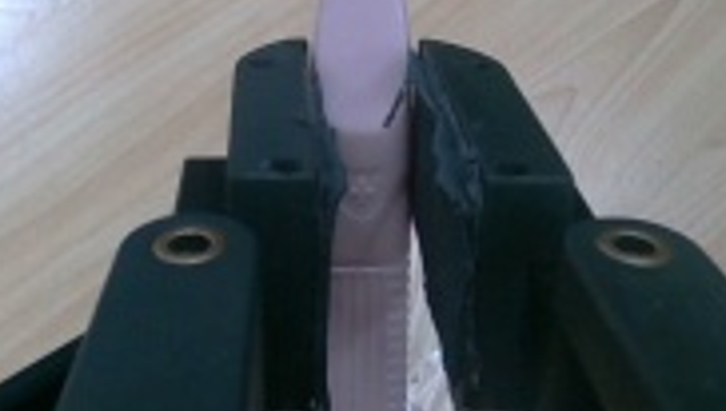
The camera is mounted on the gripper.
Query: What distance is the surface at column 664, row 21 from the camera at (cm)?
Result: 34.6 cm
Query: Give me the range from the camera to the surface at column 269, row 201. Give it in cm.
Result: 7.9 cm
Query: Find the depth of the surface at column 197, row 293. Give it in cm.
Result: 6.9 cm
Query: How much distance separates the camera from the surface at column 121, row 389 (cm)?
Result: 6.0 cm
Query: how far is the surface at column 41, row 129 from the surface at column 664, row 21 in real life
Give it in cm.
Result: 24.3 cm
